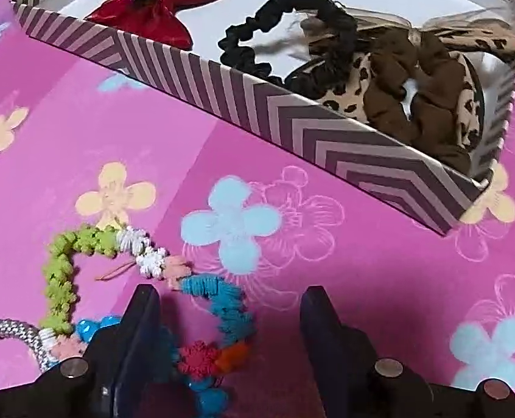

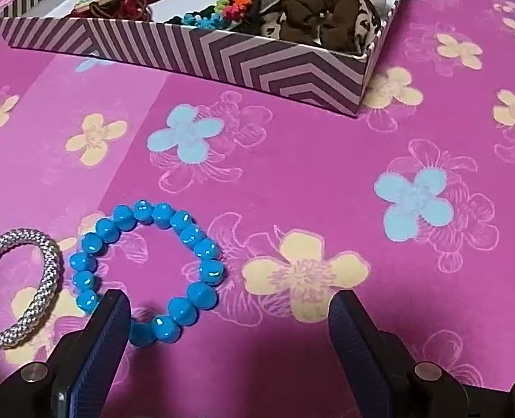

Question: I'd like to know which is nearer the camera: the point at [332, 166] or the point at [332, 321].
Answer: point at [332, 321]

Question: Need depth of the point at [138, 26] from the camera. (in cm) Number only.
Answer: 19.0

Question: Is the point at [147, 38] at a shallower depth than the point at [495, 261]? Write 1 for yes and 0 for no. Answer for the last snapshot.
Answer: 0

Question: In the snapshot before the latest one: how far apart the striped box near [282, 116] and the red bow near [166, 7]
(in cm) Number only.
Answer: 13.8

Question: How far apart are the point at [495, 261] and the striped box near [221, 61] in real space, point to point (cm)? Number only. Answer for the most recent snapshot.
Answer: 16.6

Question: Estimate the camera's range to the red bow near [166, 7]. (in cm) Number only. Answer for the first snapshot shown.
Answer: 21.6

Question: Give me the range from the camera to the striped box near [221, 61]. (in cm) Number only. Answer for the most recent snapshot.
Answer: 18.9

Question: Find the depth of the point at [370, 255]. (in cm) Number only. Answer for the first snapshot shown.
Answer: 13.8

